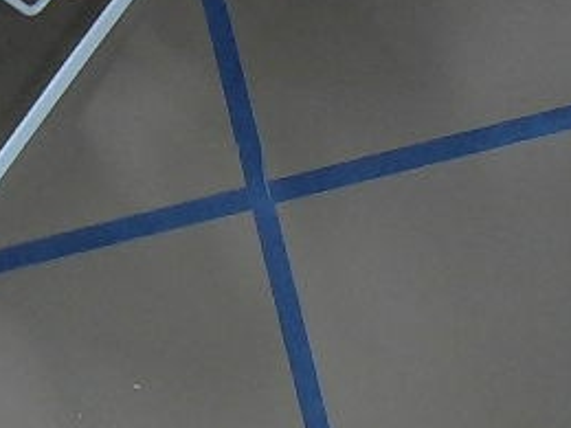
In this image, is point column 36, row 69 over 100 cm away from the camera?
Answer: No.
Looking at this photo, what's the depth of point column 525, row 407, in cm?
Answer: 40.9 cm.
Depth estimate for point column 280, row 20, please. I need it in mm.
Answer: 431 mm.
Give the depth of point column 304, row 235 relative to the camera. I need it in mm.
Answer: 421 mm.
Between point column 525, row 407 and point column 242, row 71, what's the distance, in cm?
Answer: 18.1 cm.
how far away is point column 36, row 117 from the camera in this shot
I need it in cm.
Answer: 42.5 cm.
